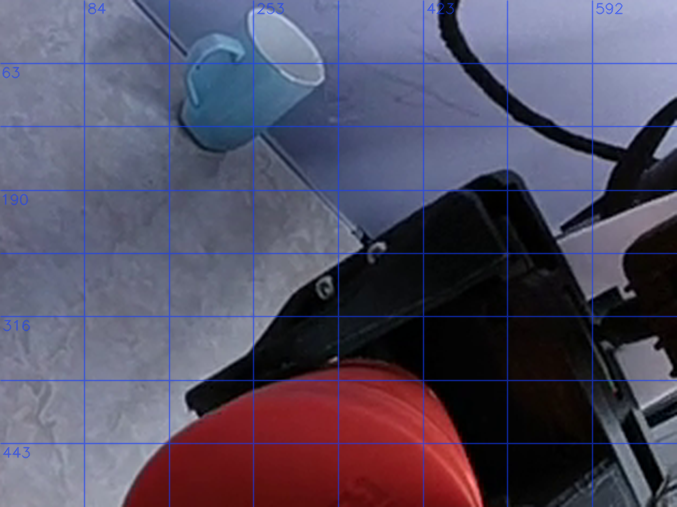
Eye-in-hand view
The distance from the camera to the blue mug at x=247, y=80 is 58.9 cm.
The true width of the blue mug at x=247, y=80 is 12.8 cm.
